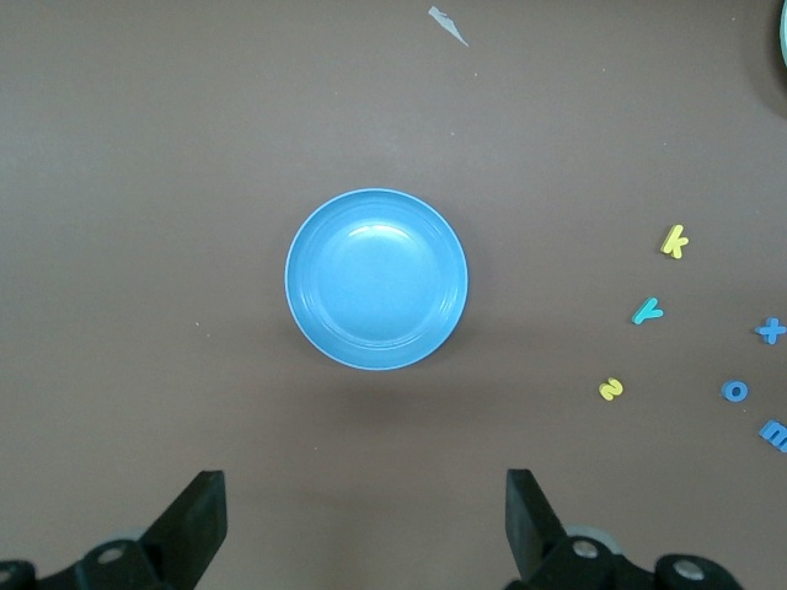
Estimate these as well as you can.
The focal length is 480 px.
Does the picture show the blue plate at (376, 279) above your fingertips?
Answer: Yes.
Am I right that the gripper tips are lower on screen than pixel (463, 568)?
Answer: No.
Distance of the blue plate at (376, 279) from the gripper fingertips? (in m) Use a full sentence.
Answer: The gap between the jaw tips and the blue plate is about 0.380 m.
